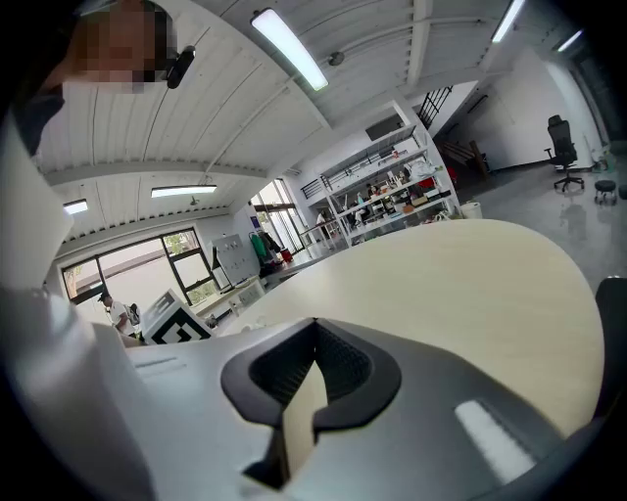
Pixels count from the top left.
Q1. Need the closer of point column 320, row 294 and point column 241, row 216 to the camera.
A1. Should be point column 320, row 294.

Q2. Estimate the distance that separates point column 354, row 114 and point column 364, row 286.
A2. 3244 mm or so.

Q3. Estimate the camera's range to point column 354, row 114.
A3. Around 2234 mm.

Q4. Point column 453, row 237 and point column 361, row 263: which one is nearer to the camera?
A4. Looks like point column 453, row 237.

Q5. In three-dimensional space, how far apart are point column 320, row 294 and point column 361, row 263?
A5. I get 222 mm.

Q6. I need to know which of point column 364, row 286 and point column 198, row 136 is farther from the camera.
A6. Point column 198, row 136 is farther.

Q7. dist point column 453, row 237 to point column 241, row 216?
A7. About 5098 mm, straight-line.

